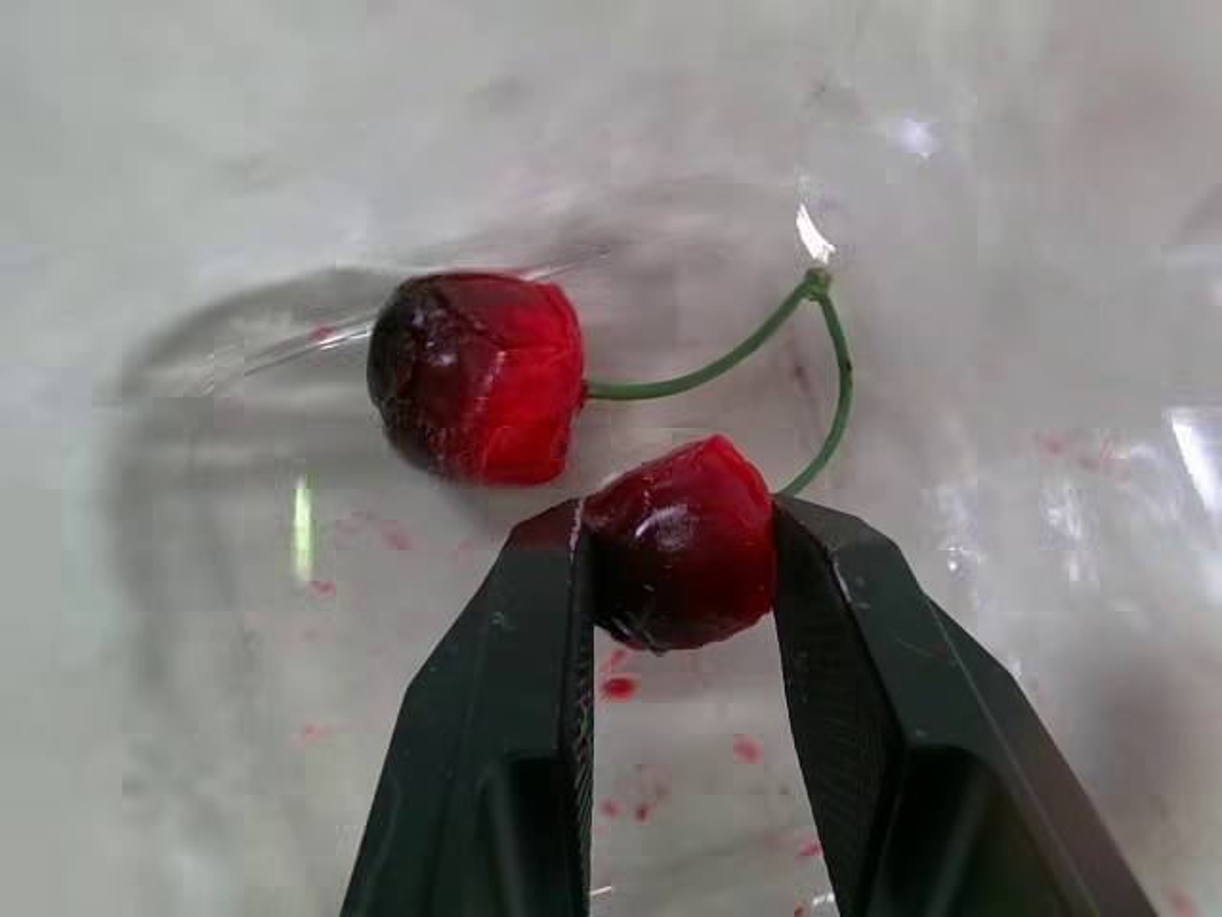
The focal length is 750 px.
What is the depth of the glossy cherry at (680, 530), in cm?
9.5
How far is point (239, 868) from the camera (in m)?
0.121
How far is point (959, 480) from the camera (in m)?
0.119
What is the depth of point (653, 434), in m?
0.121
